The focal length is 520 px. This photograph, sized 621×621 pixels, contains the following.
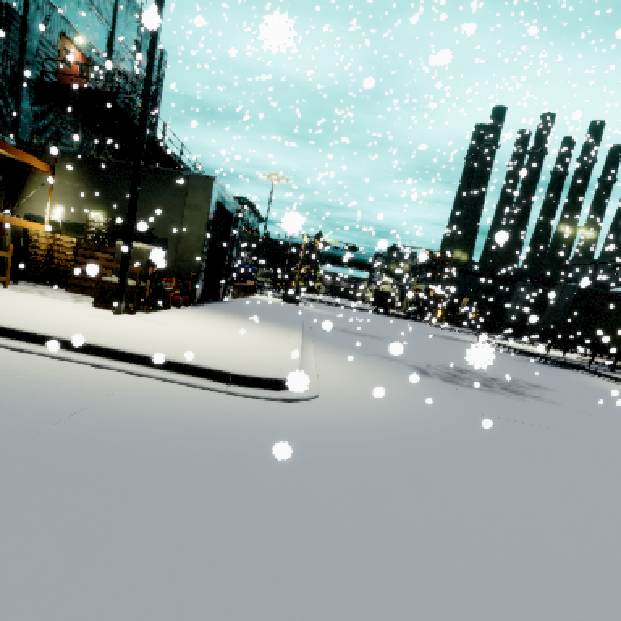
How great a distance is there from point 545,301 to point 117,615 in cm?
3643

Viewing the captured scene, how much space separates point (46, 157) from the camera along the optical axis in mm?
20245

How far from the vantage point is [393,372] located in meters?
14.1

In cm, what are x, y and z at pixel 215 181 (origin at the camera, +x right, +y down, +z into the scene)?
(-375, -483, 2053)

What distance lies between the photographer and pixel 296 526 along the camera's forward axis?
3.71m

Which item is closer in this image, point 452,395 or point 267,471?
point 267,471

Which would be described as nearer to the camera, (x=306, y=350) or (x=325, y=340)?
(x=306, y=350)

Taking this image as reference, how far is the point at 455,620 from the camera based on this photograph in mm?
3009

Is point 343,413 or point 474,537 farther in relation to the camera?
point 343,413

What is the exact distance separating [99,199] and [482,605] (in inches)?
808

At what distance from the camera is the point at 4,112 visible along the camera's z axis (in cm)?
1932

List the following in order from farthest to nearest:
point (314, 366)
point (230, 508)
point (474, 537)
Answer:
point (314, 366) → point (474, 537) → point (230, 508)

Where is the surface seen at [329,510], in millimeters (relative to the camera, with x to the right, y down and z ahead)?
(150, 1666, 4165)

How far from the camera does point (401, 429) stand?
7711mm

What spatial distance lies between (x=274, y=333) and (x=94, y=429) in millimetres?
10674

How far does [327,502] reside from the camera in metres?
4.33

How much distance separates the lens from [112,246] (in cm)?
1847

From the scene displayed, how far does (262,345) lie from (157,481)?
8.27 m

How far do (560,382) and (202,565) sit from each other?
20.9m

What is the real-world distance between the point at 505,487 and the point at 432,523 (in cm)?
187

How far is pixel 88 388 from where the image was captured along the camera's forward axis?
621 cm

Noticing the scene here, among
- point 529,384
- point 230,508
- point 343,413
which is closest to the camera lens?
point 230,508

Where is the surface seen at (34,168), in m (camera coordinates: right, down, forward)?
(-11.02, -5.58, 20.26)
